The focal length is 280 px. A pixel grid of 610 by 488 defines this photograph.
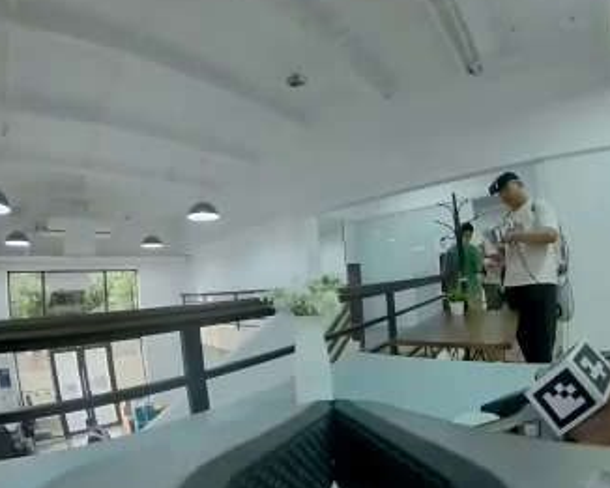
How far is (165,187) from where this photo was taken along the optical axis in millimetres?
6094

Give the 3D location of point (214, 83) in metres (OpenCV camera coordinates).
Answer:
(-1.234, -2.166, 3.515)

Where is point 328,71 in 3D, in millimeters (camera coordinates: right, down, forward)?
(287, -2379, 3601)

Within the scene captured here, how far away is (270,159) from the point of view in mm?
5611

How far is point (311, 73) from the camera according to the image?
11.959ft

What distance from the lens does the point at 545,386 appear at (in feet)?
0.732

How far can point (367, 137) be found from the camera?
413.5 centimetres

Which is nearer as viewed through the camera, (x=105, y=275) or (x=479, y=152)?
(x=479, y=152)

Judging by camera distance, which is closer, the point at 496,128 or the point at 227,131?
the point at 496,128

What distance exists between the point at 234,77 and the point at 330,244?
3504mm

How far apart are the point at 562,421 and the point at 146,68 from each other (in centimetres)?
446.6

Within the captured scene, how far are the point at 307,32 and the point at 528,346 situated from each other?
3.628m

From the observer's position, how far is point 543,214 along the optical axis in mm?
1729

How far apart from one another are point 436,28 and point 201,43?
2727 millimetres

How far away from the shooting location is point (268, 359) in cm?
109.7

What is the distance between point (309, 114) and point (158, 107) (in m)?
2.448

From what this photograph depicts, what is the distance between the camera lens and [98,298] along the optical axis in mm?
5805

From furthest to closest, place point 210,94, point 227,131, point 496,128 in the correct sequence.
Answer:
point 227,131, point 210,94, point 496,128

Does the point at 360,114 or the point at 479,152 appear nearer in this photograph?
the point at 479,152

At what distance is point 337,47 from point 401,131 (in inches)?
57.40

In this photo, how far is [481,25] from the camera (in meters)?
2.304

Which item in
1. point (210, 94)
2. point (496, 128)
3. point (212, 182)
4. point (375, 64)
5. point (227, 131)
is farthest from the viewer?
point (212, 182)

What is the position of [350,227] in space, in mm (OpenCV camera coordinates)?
(969, -365, 5934)
